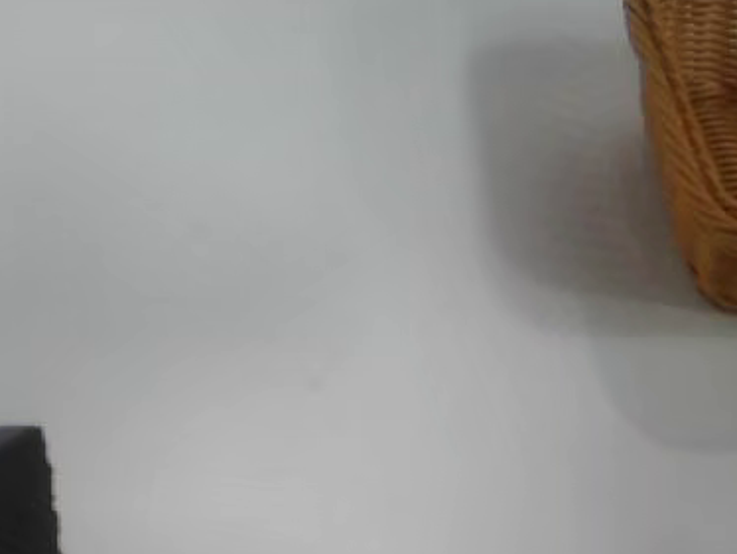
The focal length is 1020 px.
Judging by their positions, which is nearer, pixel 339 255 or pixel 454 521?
pixel 454 521

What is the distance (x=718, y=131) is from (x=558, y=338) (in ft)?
0.52

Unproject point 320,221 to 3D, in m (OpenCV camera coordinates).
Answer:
(-0.022, -0.025, 0.471)

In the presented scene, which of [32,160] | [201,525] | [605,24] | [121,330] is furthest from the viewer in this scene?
[605,24]

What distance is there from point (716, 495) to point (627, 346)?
0.07 metres

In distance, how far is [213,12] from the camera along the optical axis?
567 mm

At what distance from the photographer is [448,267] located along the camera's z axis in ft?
1.50

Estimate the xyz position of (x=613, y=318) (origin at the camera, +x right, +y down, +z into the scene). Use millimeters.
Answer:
(107, 18, 439)

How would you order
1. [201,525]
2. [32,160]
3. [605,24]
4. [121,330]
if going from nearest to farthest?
[201,525] → [121,330] → [32,160] → [605,24]

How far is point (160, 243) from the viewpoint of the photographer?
0.46 m

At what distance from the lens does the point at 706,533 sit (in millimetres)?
377

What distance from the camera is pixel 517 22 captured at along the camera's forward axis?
1.874ft

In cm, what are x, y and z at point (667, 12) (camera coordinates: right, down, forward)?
(14.4, -12.7, 48.5)

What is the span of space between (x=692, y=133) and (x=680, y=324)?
0.279ft

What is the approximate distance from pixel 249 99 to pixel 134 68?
6.4 centimetres

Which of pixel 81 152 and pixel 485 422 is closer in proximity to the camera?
pixel 485 422

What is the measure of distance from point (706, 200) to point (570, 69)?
18.7 cm

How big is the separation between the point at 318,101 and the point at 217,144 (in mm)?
59

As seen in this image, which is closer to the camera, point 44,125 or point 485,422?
point 485,422

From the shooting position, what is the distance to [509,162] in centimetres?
49.9

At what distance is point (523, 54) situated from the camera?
1.815ft

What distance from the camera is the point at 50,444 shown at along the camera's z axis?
39.5 cm

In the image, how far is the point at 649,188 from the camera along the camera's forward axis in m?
0.49
